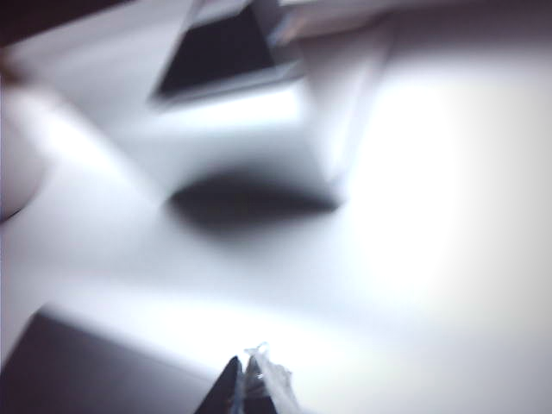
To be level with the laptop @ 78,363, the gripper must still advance 155 mm.
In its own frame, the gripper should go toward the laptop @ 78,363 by 171 mm to the left and 215 mm down.
